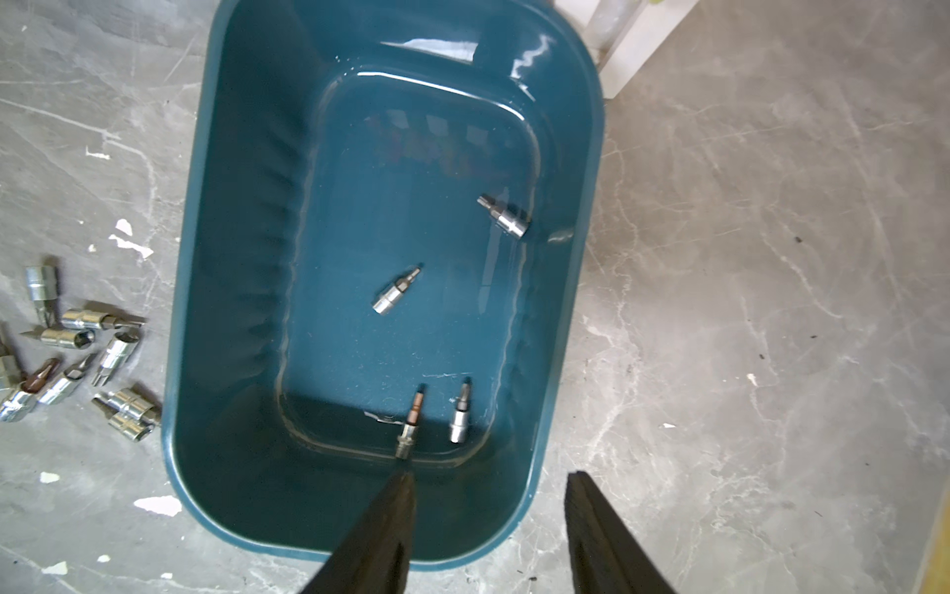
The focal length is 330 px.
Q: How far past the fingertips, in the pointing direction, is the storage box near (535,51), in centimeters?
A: 12.9 cm
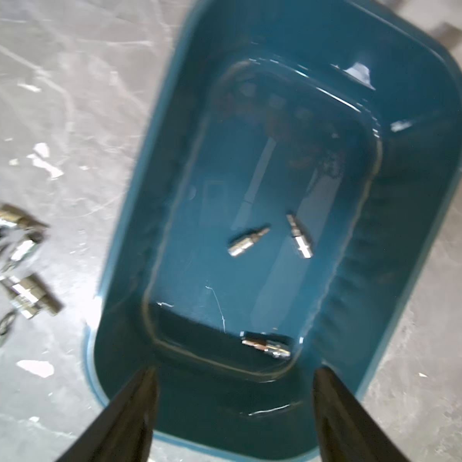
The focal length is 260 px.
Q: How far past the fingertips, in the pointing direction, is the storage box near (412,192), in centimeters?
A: 9.7 cm
